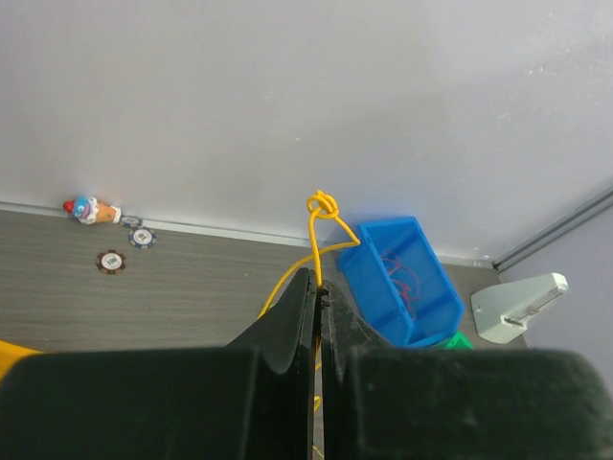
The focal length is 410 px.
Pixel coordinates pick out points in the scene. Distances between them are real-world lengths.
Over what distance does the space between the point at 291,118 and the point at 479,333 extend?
2.083 ft

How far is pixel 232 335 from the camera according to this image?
649 millimetres

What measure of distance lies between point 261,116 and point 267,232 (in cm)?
27.8

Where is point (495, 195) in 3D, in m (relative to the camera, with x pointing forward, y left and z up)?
(0.809, -0.379, 0.070)

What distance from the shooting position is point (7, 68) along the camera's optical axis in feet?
1.49

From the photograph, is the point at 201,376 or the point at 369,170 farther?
the point at 369,170

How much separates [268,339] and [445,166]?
2.248 ft

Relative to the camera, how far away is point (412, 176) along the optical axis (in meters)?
0.72

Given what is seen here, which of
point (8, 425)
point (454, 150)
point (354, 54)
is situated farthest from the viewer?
point (454, 150)

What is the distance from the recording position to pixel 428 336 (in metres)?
0.79

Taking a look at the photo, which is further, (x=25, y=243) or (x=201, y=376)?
(x=25, y=243)

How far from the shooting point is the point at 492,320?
0.87 m

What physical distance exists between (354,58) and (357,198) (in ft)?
0.96

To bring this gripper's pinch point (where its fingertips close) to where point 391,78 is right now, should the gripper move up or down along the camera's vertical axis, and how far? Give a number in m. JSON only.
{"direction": "up", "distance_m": 0.217}

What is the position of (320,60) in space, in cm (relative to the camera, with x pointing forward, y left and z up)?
(50.0, -1.7, 20.5)

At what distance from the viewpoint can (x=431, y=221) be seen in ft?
2.81

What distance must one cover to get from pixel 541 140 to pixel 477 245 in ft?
1.19

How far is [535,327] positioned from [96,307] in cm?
95.2

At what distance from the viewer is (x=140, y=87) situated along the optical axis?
1.630 feet

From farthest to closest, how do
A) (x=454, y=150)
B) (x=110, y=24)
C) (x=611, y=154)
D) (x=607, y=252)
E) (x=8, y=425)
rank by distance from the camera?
(x=607, y=252) > (x=611, y=154) > (x=454, y=150) > (x=110, y=24) > (x=8, y=425)

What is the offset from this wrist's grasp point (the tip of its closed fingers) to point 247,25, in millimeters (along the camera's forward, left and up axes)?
(301, 68, 240)

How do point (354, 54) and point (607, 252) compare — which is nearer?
point (354, 54)

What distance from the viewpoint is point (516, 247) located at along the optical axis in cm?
102.6

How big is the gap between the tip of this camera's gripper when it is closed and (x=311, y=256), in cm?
65.3

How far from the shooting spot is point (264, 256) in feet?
2.48

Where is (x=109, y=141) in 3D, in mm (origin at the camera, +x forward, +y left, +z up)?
(558, 259, 117)

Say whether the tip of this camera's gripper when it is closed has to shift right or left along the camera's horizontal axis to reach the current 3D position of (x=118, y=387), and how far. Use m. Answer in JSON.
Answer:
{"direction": "left", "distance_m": 0.019}
